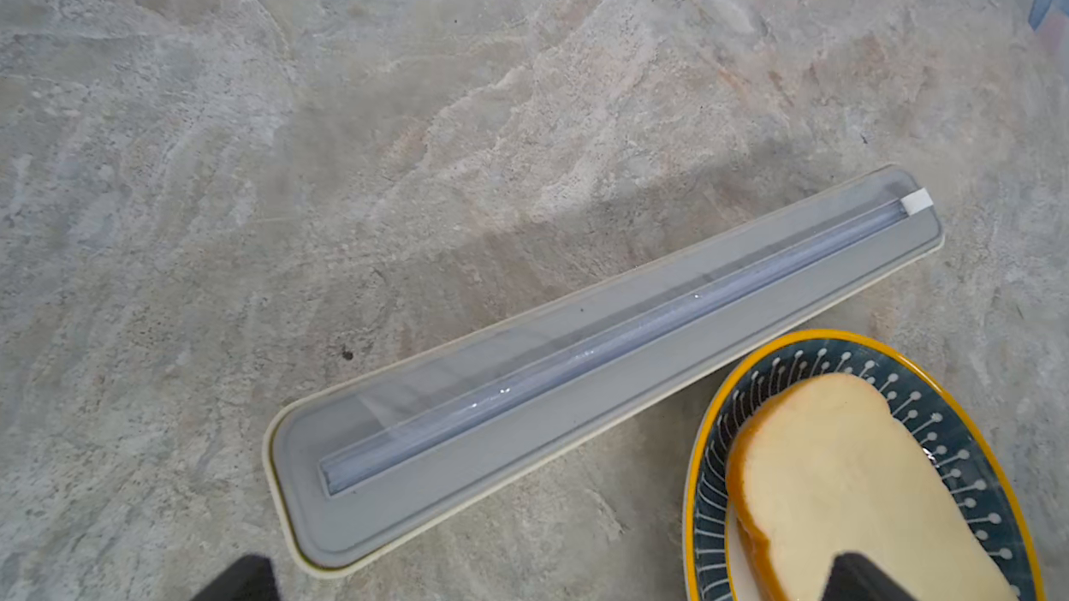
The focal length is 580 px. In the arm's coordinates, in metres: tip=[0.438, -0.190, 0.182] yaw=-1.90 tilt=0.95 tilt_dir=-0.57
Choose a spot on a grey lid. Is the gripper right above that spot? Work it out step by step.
Grey lid: pixel (599, 350)
Spot straight below the gripper: (431, 554)
Gap right in the picture ≈ 0.053 m
Gap up in the picture ≈ 0.069 m
Picture right, in the arm's axes = (cos(yaw), sin(yaw)) = (cos(-1.90), sin(-1.90)) = (-0.323, -0.946)
Picture up, in the arm's axes = (-sin(yaw), cos(yaw)) = (0.946, -0.323)
Move = gap right * picture right + gap up * picture up = 0.053 * (-0.323, -0.946) + 0.069 * (0.946, -0.323) = (0.048, -0.072) m
New position = tip + move = (0.438, -0.190) + (0.048, -0.072) = (0.486, -0.262) m
Distance to move = sqrt(0.048^2 + (-0.072)^2) = 0.087 m
Lined up (within 0.02 m)? 0.087 >= 0.02, so no
